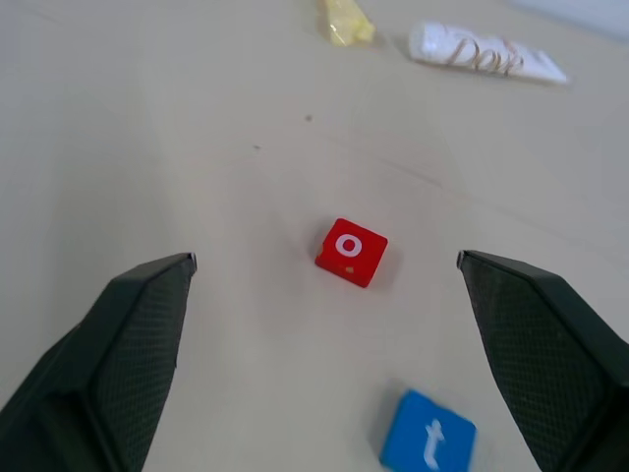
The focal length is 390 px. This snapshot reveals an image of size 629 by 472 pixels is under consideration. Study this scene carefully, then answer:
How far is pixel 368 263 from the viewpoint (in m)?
0.205

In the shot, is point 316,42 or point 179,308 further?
point 316,42

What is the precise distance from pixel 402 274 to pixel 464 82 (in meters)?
0.217

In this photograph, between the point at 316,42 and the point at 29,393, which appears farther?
the point at 316,42

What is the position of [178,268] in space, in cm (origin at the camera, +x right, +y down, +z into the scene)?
(-3.1, 0.8, 9.1)

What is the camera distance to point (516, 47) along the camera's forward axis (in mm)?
352

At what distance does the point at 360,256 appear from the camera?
207mm

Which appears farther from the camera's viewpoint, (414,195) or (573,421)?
(414,195)

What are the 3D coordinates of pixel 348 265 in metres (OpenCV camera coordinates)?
(0.020, 0.016, 0.204)

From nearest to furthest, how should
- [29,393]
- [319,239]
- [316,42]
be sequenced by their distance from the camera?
[29,393]
[319,239]
[316,42]

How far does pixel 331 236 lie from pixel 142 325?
150 millimetres

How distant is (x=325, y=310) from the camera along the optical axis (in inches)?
7.88

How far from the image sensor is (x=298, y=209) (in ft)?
0.779

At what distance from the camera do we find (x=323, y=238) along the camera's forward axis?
8.93 inches

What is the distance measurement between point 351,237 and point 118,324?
0.524ft

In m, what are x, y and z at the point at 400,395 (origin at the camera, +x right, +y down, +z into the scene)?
(0.042, 0.075, 0.179)

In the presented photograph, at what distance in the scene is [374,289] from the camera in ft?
0.691

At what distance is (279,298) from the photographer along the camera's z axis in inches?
7.91

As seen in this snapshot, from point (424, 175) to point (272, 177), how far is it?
0.342 ft

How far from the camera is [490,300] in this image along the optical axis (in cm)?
8.8

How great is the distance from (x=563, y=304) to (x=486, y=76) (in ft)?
1.131

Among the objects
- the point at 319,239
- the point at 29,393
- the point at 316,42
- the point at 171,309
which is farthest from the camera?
the point at 316,42

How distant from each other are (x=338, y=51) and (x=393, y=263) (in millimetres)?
214
